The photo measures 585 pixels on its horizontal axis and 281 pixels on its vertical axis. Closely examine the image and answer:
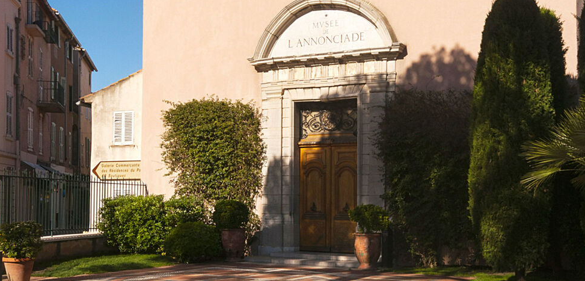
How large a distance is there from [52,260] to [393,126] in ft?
24.0

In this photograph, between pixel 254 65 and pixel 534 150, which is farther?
pixel 254 65

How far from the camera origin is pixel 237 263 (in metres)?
14.1

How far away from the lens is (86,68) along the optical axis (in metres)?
43.7

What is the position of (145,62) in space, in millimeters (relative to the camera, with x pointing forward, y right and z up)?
(17431, -3817, 2026)

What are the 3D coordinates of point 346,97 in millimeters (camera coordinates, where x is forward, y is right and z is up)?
(14365, 1152, 918)

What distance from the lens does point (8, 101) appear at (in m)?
23.6

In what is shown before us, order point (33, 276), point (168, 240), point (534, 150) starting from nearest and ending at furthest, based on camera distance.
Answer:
point (534, 150)
point (33, 276)
point (168, 240)

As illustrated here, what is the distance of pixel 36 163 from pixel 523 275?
78.9 feet

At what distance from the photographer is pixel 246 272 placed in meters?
12.2

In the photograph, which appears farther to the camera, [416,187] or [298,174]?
[298,174]

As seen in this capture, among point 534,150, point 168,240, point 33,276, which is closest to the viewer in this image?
point 534,150

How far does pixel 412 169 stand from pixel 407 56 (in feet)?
8.21

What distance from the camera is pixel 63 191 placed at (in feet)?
46.7

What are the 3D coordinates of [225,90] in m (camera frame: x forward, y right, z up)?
(16.11, -1.60, 1.20)

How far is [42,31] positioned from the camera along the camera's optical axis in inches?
1125

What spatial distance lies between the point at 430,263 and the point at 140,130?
9.08 meters

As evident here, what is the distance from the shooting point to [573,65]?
12287mm

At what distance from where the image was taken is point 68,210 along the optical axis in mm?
14508

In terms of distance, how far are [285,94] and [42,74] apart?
18802 mm

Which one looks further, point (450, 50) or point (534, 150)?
point (450, 50)

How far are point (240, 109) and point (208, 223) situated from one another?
2747mm

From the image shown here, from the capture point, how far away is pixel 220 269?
498 inches
